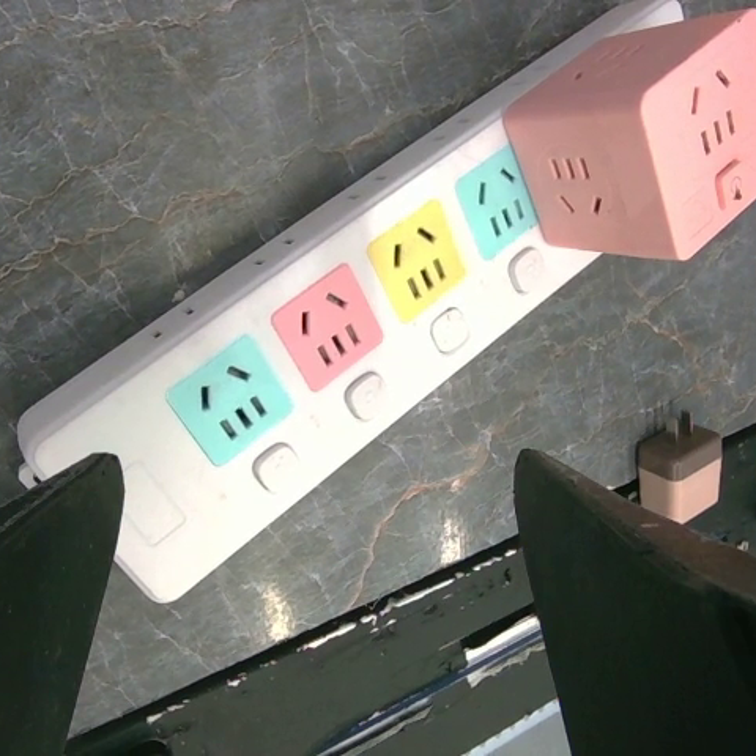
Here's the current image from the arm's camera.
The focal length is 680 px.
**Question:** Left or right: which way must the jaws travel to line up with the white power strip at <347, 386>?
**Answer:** right

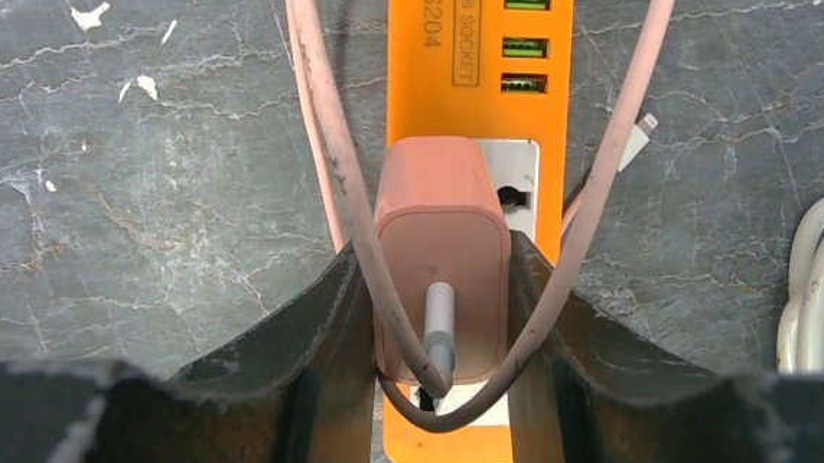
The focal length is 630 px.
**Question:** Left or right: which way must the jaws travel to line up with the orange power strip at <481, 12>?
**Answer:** right

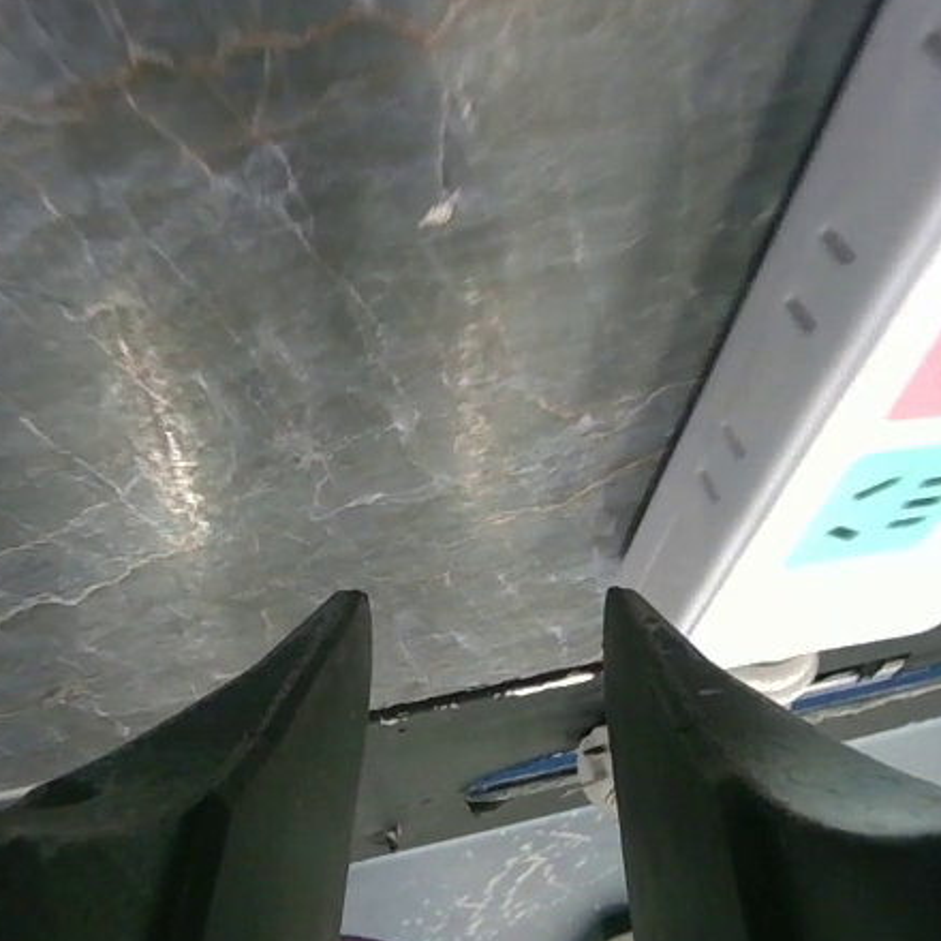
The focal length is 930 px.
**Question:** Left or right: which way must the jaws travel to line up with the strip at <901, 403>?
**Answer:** right

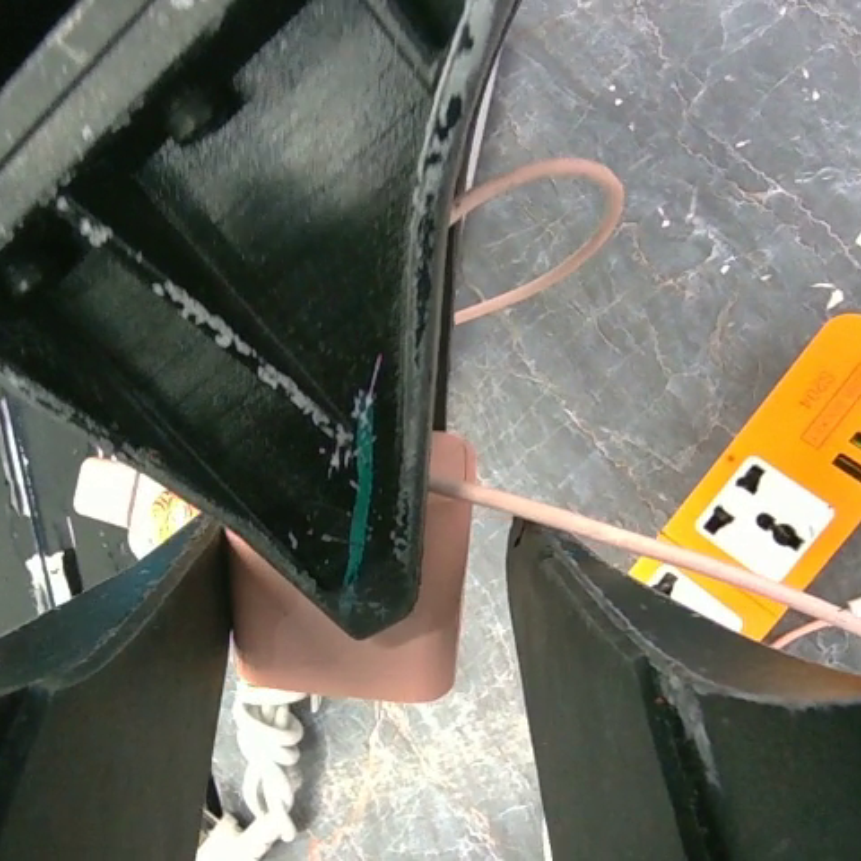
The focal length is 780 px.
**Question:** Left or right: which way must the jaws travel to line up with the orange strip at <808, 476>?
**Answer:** right

